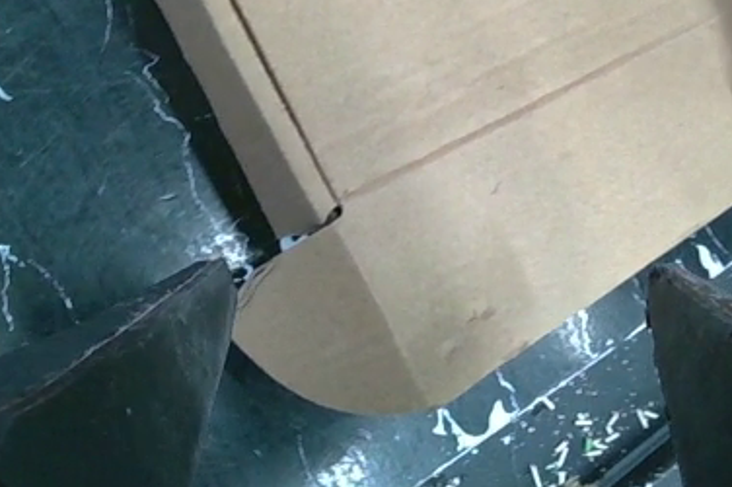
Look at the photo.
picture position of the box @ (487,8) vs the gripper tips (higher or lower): Higher.
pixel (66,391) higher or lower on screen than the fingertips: Lower.
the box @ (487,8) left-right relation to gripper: Right.
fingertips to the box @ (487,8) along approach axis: 3.0 inches.
